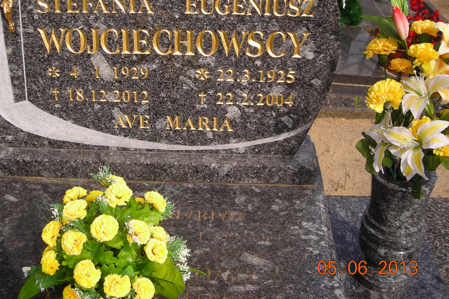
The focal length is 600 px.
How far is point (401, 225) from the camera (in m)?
1.301
